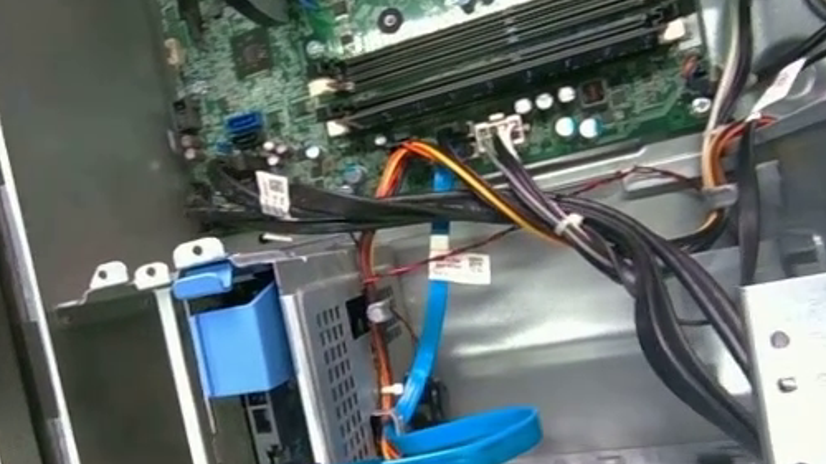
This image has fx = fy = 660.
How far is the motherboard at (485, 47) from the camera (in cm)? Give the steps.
Physical size ≈ 25.1 cm
Edges: (166, 47), (702, 47)
Size in the image = 702 - 166 = 536 px
Depth = focal length · physical size / size in the image = 660 · 25.1 / 536 = 30.9 cm
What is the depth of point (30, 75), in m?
0.233
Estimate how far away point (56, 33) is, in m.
0.258
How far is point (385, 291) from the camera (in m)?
0.301
